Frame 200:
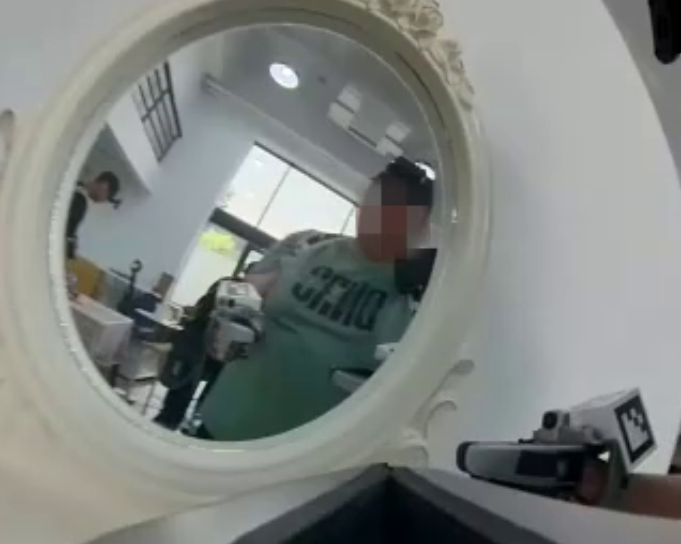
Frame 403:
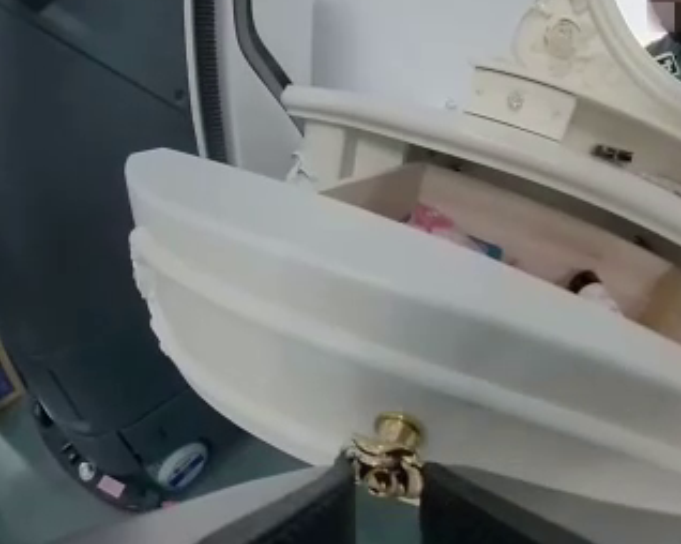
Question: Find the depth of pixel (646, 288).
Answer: I'd say 26.7 centimetres.

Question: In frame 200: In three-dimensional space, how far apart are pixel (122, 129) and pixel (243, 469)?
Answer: ~38.9 centimetres

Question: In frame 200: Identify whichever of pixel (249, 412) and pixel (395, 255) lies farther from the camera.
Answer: The farther one is pixel (395, 255).

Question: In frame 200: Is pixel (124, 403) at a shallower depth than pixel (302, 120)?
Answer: yes

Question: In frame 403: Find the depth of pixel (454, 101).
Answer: I'd estimate 61.7 centimetres.

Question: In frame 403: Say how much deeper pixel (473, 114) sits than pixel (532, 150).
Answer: Depth difference is 26.9 centimetres.

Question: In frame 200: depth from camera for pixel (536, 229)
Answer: It's 46.2 centimetres away.

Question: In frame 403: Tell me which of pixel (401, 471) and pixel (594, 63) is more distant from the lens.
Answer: Pixel (594, 63), by depth.

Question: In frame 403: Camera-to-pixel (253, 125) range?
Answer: Roughly 52.2 centimetres from the viewpoint.

